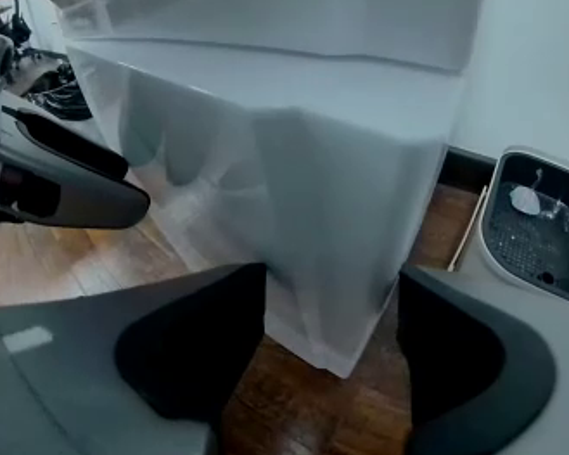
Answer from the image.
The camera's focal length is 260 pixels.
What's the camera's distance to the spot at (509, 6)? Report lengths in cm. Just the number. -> 17
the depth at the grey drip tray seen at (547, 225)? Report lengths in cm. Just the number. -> 26
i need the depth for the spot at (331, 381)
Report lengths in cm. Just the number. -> 34
